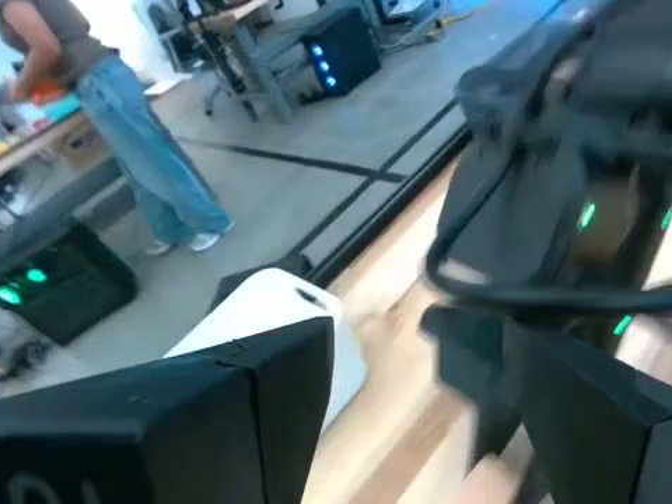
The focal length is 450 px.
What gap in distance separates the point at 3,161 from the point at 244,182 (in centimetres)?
128.9

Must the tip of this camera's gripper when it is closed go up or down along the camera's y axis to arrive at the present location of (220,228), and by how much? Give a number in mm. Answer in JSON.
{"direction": "up", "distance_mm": 153}

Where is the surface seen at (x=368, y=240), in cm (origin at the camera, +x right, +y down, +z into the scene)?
(4.2, -1.5, 56.0)

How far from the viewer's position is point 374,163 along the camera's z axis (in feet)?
8.470

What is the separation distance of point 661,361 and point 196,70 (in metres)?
4.686

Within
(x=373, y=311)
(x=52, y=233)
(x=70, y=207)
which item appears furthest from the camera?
(x=70, y=207)

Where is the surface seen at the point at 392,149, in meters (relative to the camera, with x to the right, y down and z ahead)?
(0.334, -0.596, 2.620)

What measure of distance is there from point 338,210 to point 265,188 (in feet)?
2.536

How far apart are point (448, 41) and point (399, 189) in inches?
136.57

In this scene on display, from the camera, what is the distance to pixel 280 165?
3111 millimetres

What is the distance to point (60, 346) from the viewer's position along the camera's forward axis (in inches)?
102.88

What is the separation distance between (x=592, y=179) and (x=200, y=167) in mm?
3820

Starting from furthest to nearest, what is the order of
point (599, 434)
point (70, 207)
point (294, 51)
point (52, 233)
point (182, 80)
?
1. point (182, 80)
2. point (294, 51)
3. point (70, 207)
4. point (52, 233)
5. point (599, 434)

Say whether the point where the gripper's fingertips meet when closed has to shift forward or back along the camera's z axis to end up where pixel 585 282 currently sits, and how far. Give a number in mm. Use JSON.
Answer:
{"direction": "forward", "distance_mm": 74}

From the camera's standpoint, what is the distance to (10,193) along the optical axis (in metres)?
2.935

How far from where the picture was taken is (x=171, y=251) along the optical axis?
287.2 cm

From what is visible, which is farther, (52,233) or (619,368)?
(52,233)

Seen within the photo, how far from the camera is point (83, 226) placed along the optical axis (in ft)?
8.474

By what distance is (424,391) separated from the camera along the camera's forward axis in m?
0.376

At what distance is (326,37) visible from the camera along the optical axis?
11.052ft

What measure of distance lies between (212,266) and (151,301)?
0.371 metres

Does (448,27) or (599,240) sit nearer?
(599,240)

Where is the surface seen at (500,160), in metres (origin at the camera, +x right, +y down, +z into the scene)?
(0.074, -0.041, 0.197)

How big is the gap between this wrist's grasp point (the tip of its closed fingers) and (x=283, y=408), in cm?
4.6

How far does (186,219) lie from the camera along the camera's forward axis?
2.595 meters

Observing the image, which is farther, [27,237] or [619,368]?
[27,237]

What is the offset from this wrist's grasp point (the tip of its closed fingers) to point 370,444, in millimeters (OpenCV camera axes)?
(8, 135, 255)
